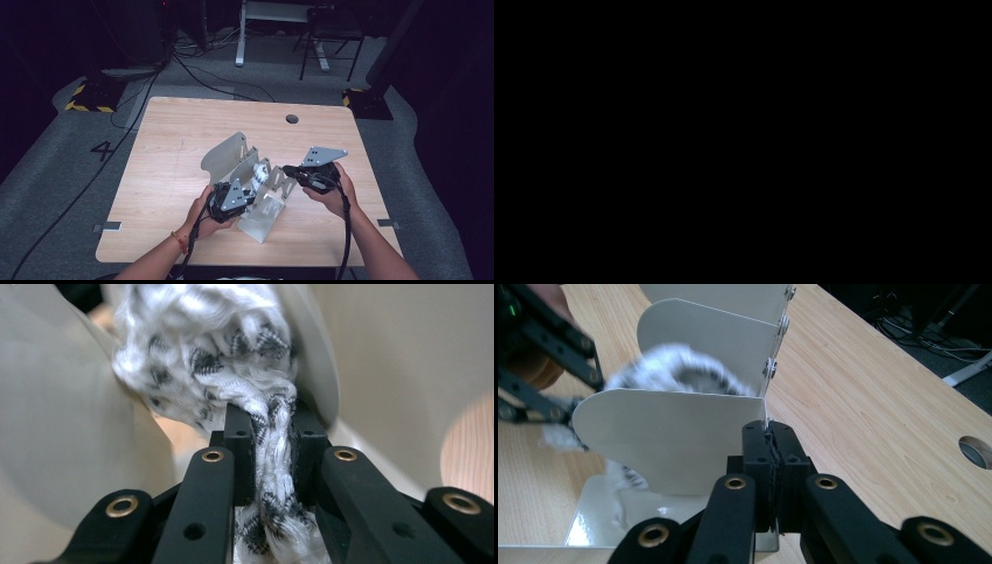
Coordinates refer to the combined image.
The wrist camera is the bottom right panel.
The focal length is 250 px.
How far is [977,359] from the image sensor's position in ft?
5.311

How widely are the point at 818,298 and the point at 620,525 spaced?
501 millimetres

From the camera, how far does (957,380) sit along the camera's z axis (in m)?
1.457

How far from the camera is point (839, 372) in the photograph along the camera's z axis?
1.239ft

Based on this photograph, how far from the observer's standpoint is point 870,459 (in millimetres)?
296

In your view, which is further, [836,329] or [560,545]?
[836,329]

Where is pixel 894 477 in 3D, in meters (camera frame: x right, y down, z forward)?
(0.171, 0.061, 0.287)

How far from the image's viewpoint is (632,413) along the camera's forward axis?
0.398ft

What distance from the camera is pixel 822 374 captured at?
0.369 meters

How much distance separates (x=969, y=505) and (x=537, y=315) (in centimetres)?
42.6

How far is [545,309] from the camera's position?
0.491 feet

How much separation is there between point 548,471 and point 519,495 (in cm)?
2.8

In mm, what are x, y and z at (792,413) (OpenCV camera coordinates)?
(60, -12, 320)

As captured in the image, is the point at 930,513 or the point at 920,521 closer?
the point at 920,521

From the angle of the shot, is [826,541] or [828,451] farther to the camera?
[828,451]

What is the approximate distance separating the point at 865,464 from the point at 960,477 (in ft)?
0.395

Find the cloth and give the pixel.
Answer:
(678,372)

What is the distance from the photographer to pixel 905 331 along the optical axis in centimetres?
168.0
